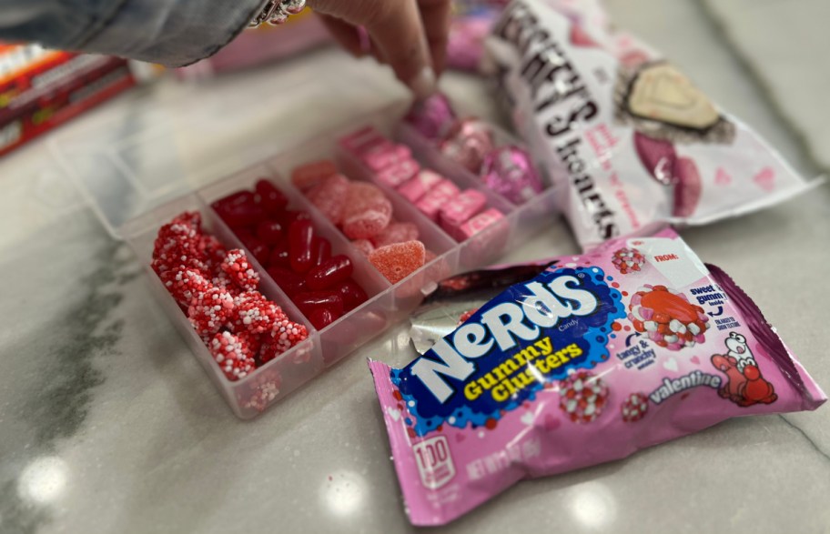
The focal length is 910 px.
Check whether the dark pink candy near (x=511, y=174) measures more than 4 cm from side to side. No
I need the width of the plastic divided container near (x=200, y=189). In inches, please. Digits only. 7.8
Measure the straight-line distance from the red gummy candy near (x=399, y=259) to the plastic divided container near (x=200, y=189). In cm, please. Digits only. 9.6
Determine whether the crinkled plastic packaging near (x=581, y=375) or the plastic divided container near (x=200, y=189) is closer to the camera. crinkled plastic packaging
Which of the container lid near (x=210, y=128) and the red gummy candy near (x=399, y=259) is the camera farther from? container lid
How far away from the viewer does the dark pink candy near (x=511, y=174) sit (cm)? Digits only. 39.5
